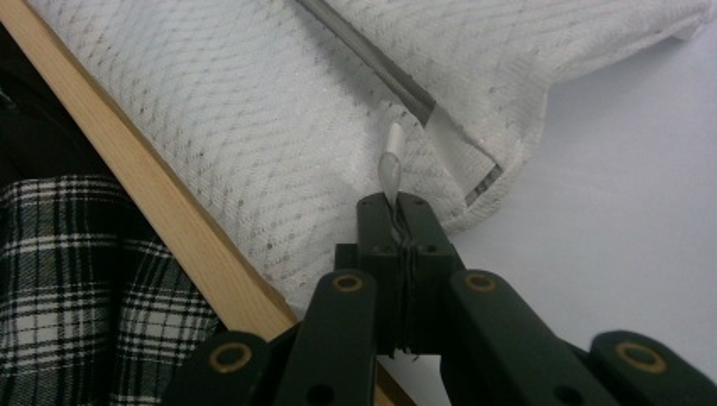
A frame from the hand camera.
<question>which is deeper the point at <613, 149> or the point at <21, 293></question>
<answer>The point at <21, 293>, by depth.</answer>
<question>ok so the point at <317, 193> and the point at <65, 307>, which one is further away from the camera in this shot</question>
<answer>The point at <65, 307> is the more distant one.</answer>
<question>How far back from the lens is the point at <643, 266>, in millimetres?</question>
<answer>The camera is 138 mm from the point at <643, 266>.</answer>
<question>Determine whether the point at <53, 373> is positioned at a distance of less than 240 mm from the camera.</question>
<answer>yes</answer>
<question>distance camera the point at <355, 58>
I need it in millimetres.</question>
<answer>Roughly 165 mm from the viewpoint.</answer>
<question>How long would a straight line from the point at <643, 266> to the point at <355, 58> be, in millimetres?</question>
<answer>143 mm</answer>
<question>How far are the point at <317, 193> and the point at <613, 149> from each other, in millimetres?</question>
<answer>~120 mm</answer>
